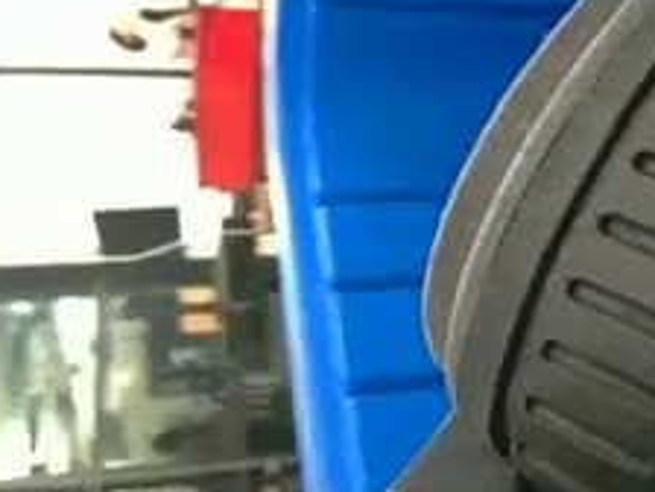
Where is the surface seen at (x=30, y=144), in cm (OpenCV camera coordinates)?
(-117.6, -41.2, 420.8)

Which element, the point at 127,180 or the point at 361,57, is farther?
the point at 127,180

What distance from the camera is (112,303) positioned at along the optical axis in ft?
14.361

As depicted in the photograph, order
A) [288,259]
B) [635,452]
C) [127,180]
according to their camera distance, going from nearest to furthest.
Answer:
[635,452], [288,259], [127,180]

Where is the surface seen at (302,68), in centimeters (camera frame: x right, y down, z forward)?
(-0.6, -5.3, 29.0)

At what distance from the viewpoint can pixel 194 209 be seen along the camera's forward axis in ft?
13.138

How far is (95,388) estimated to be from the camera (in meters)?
4.368

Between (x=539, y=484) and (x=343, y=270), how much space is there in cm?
18.1

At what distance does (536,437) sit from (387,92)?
8.73 inches

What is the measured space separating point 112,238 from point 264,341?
805 mm

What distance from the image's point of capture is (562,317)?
0.242 ft

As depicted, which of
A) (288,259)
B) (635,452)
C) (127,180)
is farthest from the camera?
(127,180)

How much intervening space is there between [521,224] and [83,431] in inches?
176.42

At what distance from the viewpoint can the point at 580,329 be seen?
0.240 ft

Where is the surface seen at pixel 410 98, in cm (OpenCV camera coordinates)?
(2.6, -4.5, 28.9)

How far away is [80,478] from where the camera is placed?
4346 millimetres

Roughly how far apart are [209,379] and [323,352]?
4.185 m

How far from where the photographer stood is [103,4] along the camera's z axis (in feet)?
13.075

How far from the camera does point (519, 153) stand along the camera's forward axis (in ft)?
0.270

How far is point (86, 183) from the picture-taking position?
4.304 meters

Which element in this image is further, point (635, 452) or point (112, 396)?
point (112, 396)

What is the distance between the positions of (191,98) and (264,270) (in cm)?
77.6
